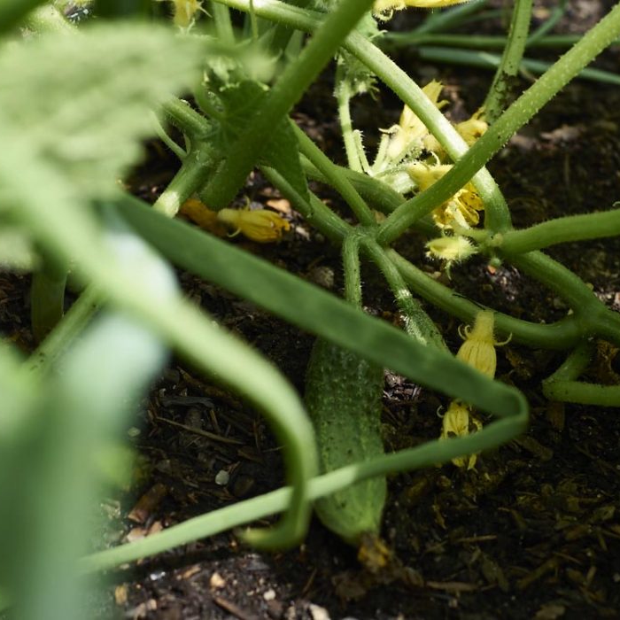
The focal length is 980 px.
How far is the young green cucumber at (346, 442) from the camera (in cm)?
40.6
